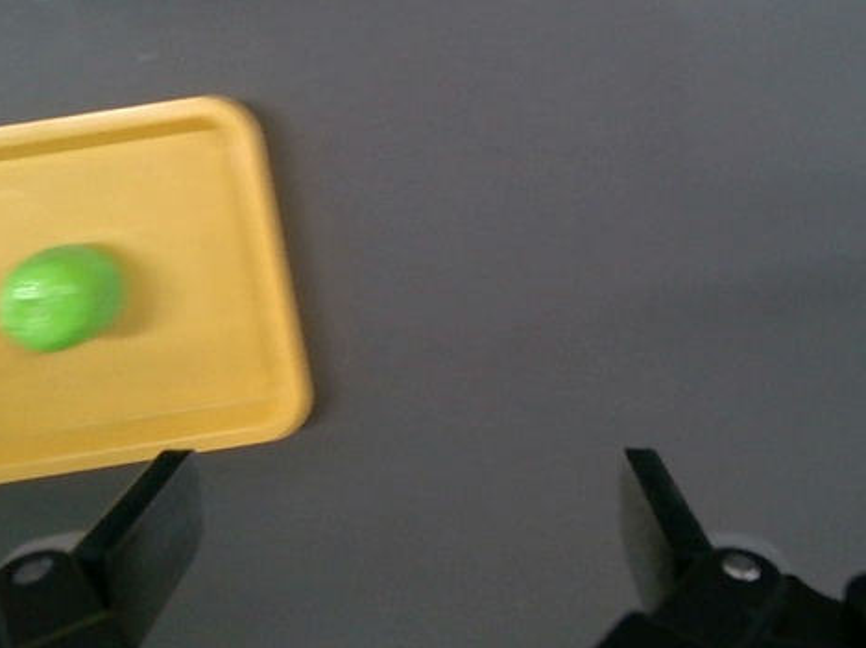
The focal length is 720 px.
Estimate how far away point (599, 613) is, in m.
0.619
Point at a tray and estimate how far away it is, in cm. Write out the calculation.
Location: (161, 183)
Edges: (39, 123), (90, 466)
Span in the image = √((90 − 39)² + (466 − 123)²) = 347 px
Physical span ≈ 26.3 cm
Distance = focal length × physical span / span in the image = 720 × 26.3 / 347 = 54.6 cm
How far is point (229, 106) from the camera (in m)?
0.502
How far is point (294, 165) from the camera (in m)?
0.537
